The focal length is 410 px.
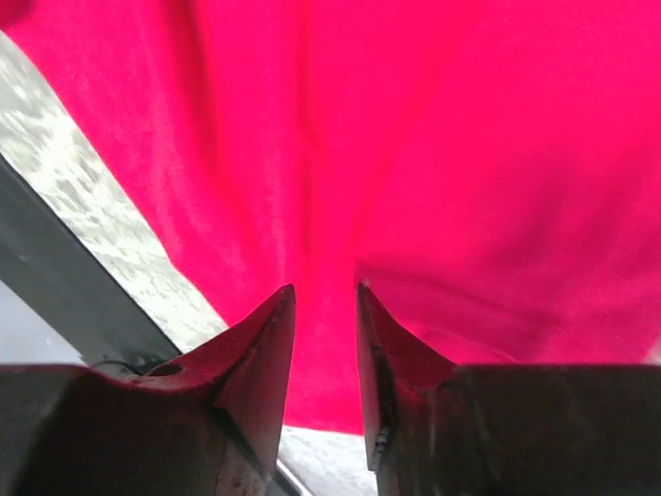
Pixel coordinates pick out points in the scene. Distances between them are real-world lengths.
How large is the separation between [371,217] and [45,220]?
0.695 feet

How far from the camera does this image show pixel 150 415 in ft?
0.149

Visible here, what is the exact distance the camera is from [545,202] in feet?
0.469

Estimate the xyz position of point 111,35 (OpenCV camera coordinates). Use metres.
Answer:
(-0.088, -0.085, 0.163)

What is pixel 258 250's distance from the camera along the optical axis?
20.7cm

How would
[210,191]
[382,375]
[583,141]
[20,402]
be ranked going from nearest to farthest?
1. [20,402]
2. [382,375]
3. [583,141]
4. [210,191]

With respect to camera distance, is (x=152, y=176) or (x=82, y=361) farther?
(x=82, y=361)

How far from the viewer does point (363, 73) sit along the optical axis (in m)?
0.139

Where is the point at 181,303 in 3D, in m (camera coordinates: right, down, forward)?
(-0.094, 0.035, 0.262)

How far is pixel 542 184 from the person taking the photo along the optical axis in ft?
0.458

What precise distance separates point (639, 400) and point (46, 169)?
27.4 cm

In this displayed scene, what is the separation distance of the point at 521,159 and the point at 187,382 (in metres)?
0.125

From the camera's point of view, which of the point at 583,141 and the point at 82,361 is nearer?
the point at 583,141

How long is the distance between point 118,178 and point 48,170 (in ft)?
0.173

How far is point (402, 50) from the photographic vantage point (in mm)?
131

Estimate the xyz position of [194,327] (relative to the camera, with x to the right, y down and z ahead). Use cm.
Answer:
(-9.1, 5.3, 27.5)

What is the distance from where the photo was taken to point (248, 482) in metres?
0.080

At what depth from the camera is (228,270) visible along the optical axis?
0.223 m

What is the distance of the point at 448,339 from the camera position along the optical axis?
0.195m

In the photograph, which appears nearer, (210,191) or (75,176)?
(210,191)

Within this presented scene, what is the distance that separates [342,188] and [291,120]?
1.32 inches

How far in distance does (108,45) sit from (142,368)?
244mm

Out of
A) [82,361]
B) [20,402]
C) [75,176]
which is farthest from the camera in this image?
[82,361]
